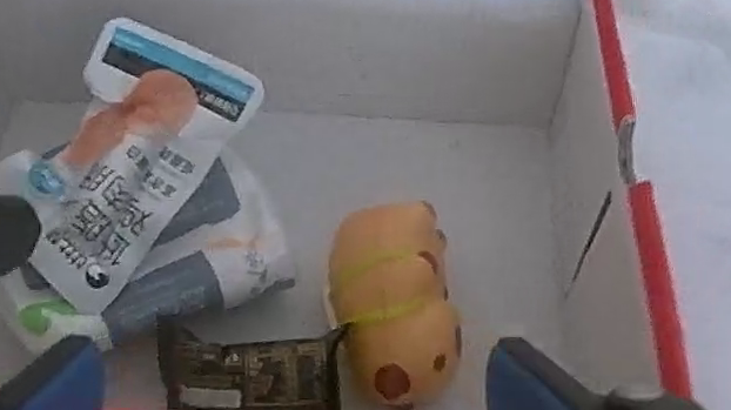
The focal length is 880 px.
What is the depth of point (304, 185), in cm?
40.1
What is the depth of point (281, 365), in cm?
30.1
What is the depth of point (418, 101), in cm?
41.6
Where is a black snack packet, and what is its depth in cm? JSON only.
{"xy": [256, 382], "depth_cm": 29.8}
